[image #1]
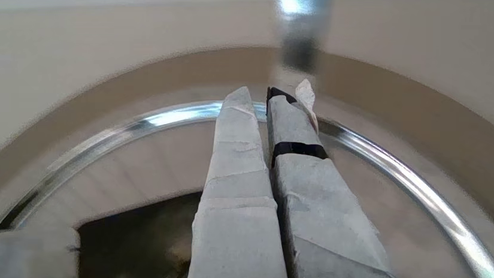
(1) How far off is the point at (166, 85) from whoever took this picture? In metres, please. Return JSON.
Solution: {"result_m": 0.198}
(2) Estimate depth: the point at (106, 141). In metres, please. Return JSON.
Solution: {"result_m": 0.185}
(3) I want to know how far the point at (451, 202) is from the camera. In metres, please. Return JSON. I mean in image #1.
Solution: {"result_m": 0.152}
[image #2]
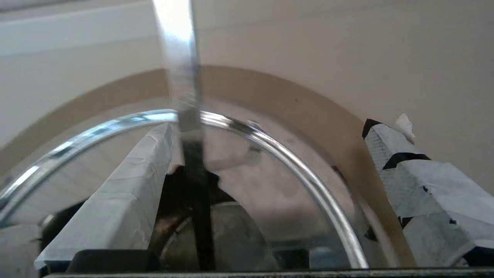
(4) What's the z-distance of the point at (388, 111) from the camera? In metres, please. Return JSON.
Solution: {"result_m": 0.149}
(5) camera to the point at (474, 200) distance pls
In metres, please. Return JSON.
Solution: {"result_m": 0.071}
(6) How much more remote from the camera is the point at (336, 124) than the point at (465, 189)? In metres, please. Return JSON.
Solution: {"result_m": 0.072}
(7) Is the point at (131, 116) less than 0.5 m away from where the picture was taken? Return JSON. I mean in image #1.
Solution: {"result": true}
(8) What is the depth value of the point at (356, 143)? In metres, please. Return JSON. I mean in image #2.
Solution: {"result_m": 0.140}
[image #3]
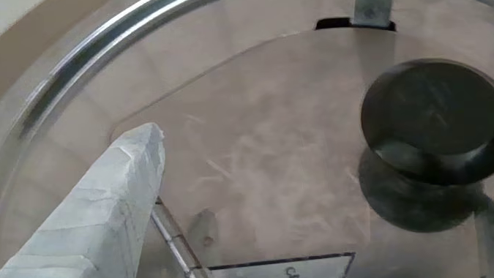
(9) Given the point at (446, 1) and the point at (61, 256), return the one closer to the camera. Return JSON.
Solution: {"result": "point at (61, 256)"}
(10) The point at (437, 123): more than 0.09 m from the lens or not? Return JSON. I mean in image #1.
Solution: {"result": true}
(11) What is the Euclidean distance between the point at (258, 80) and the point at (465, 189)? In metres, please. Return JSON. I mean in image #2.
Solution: {"result_m": 0.126}
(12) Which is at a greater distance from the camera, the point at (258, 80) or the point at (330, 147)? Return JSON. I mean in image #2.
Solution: {"result": "point at (258, 80)"}
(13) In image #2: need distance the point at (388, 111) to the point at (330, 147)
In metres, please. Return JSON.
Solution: {"result_m": 0.045}
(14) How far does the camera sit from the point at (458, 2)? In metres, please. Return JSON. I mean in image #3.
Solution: {"result_m": 0.179}
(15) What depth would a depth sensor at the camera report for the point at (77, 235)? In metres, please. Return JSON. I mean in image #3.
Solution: {"result_m": 0.086}
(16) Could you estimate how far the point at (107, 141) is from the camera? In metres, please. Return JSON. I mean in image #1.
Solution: {"result_m": 0.185}
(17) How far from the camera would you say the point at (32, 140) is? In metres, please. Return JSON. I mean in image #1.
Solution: {"result_m": 0.192}
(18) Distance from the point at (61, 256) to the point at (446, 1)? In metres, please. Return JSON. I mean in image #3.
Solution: {"result_m": 0.165}
